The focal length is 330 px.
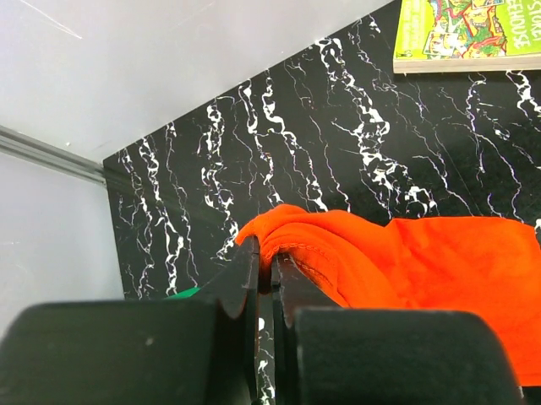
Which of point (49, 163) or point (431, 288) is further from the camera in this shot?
point (49, 163)

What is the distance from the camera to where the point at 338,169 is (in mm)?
513

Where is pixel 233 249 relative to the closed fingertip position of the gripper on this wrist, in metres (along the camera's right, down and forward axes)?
(-0.061, 0.053, 0.395)

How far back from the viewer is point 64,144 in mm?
614

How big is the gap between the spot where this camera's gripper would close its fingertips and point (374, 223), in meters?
0.36

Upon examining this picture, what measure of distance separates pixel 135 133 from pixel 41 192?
0.20 m

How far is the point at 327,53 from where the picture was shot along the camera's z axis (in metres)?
0.56

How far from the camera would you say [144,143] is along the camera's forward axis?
2.181 ft

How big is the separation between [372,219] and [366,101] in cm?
19.1

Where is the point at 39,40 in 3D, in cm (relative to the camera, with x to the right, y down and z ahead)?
(-30.0, -21.3, 42.0)

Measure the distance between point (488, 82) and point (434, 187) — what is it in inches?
6.75

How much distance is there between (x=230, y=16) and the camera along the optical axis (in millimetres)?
478

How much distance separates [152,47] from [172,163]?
211mm

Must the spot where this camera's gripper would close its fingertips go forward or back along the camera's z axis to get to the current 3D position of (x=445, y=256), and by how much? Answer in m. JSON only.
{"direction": "forward", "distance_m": 0.260}

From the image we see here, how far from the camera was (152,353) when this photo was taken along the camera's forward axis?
0.03 m

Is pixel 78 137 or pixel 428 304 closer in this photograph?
pixel 428 304

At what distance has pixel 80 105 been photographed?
1.778ft

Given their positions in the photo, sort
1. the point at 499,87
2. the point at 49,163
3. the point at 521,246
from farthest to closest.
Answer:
the point at 49,163 > the point at 499,87 > the point at 521,246

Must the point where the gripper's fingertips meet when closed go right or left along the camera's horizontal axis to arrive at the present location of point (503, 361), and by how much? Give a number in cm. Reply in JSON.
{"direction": "right", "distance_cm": 2.4}

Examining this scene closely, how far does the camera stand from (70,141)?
610mm

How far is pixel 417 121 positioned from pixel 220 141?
331mm

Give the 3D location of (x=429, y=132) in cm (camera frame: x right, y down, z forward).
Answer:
(23.0, -10.7, 47.7)

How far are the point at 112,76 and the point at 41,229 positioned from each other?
0.28 metres

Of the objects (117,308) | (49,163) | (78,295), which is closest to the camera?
(117,308)

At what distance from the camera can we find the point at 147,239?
24.02 inches

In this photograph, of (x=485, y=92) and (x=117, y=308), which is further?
(x=485, y=92)

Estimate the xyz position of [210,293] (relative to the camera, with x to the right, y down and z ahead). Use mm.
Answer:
(-16, 22, 84)
